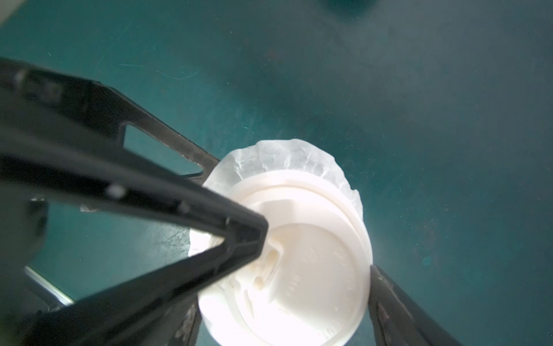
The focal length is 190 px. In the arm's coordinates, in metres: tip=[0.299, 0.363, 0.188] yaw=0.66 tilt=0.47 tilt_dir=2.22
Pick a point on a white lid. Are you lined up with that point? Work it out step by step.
White lid: pixel (294, 298)
Spot straight below the gripper: (279, 281)
Gap right in the picture: about 0.007 m
Gap up in the picture: about -0.008 m
Picture right, in the arm's axes = (cos(yaw), sin(yaw)) = (cos(0.66), sin(0.66)) = (0.790, 0.613)
Picture up, in the arm's axes = (-sin(yaw), cos(yaw)) = (-0.613, 0.790)
Move = gap right * picture right + gap up * picture up = 0.007 * (0.790, 0.613) + (-0.008) * (-0.613, 0.790) = (0.010, -0.002) m
New position = tip + move = (0.299, 0.363) + (0.010, -0.002) = (0.309, 0.361) m
Length of the move = sqrt(0.010^2 + (-0.002)^2) = 0.010 m
Lined up (within 0.02 m)? 0.010 < 0.02, so yes
